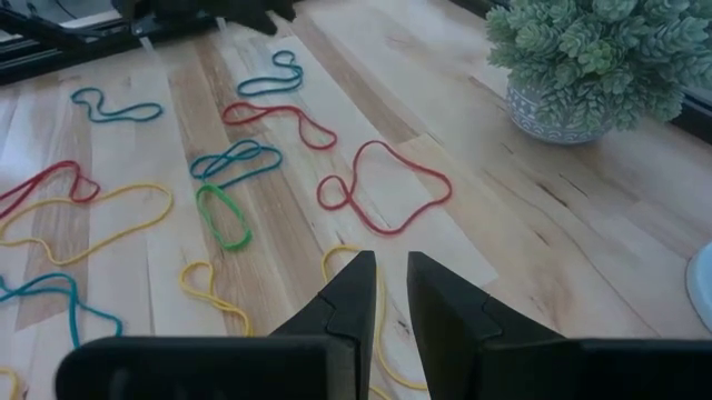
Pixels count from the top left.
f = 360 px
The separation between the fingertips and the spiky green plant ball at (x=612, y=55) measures 20 centimeters.
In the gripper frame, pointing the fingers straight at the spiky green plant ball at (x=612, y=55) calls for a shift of 14 centimeters to the right and 6 centimeters up.
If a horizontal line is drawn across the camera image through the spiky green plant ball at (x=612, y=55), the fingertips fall below it.
